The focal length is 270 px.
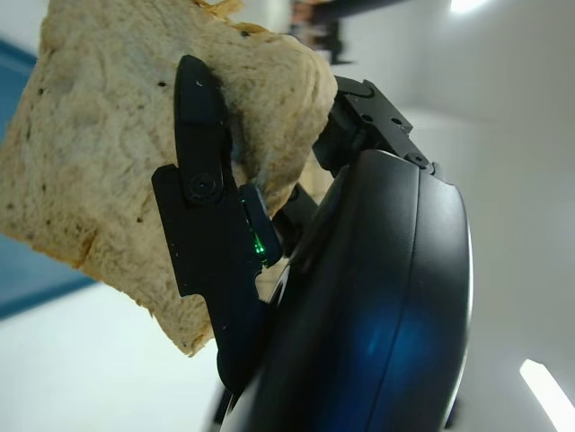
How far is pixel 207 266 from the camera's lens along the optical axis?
0.231 ft

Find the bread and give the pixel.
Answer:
(99, 153)

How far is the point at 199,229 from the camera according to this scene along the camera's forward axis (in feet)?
0.234

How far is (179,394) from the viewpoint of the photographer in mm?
426

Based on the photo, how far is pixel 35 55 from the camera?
18.7cm
